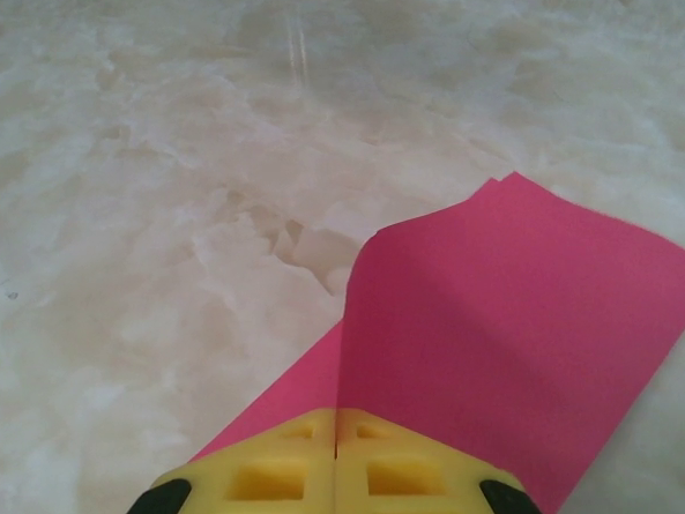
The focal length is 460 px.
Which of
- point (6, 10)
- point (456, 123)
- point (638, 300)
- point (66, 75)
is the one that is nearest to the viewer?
point (638, 300)

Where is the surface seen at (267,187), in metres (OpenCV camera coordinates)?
(-0.036, -0.033, 0.215)

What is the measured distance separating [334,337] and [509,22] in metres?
0.267

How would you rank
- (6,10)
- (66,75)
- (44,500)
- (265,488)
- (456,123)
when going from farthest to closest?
1. (6,10)
2. (66,75)
3. (456,123)
4. (44,500)
5. (265,488)

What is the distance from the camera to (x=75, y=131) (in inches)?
9.75

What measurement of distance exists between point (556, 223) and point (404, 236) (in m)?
0.065

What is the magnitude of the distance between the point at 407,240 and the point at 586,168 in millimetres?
101

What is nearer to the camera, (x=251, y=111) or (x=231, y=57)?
(x=251, y=111)

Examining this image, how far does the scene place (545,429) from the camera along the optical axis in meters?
0.143

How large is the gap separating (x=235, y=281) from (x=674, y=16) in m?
0.343

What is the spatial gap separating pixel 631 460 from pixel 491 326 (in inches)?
2.24

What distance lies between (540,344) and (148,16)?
344 mm

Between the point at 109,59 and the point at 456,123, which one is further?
the point at 109,59

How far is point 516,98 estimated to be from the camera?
0.255 metres

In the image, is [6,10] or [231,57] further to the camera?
[6,10]

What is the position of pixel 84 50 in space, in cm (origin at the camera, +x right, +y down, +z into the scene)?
(-17.5, -14.0, 30.4)

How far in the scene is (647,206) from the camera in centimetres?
20.3

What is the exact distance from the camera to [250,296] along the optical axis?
17.8cm

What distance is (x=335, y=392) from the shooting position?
0.151 metres

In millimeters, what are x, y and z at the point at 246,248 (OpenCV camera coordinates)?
(-41, -3, 192)

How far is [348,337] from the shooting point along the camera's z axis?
16.4 centimetres

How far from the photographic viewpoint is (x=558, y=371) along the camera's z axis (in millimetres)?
154

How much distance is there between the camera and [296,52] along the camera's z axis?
0.293 m
